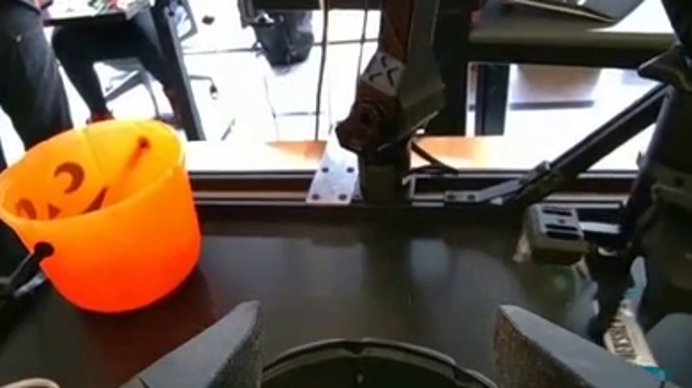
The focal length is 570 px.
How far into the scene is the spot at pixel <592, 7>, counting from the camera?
84 centimeters
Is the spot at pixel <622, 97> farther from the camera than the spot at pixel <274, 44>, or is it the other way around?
The spot at pixel <274, 44>
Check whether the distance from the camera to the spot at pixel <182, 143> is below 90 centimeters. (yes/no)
Yes
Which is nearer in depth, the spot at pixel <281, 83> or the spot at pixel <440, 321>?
The spot at pixel <440, 321>
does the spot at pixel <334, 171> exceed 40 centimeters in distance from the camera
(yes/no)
Yes
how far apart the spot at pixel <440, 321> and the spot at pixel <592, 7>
57 centimeters
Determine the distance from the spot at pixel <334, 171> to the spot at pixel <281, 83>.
242 centimeters
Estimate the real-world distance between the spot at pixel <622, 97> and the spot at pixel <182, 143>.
246 centimeters
